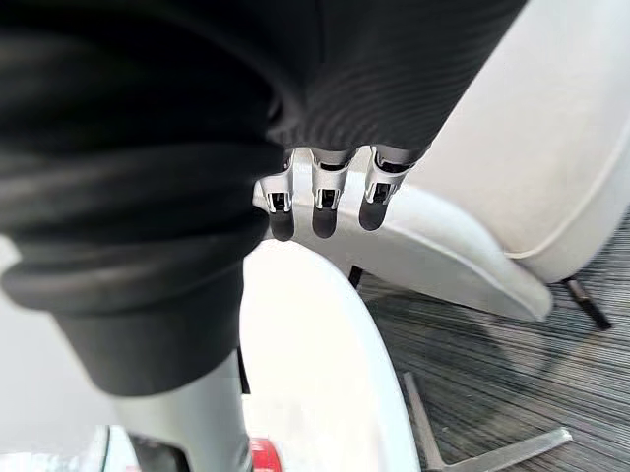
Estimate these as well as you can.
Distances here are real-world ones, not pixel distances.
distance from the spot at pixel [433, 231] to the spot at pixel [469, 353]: 0.478 metres
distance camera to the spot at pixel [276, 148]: 0.063 metres
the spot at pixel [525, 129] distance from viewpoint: 0.316 metres
